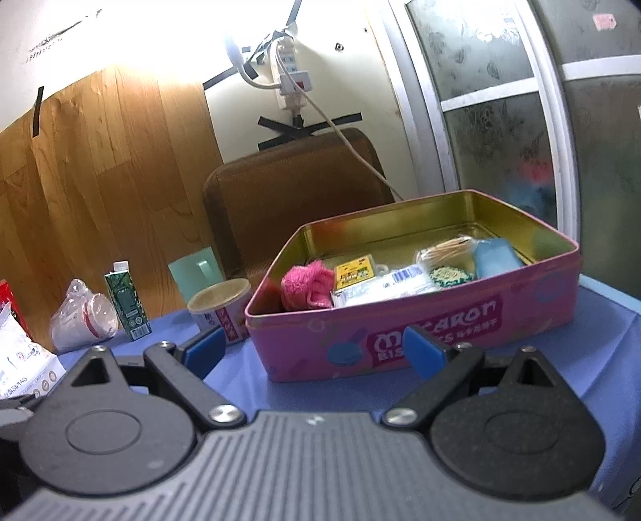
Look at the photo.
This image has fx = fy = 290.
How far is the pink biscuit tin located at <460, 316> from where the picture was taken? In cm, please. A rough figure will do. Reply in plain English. Measured from the camera, the pink biscuit tin located at <460, 316> is 19 cm away.
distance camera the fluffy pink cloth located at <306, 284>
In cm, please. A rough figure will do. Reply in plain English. Judging by eye, the fluffy pink cloth located at <306, 284> is 31 cm from the camera.
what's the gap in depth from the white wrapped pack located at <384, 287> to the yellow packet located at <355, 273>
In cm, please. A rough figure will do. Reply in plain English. With the white wrapped pack located at <384, 287> set to zero depth, the yellow packet located at <355, 273> sits at 7 cm.
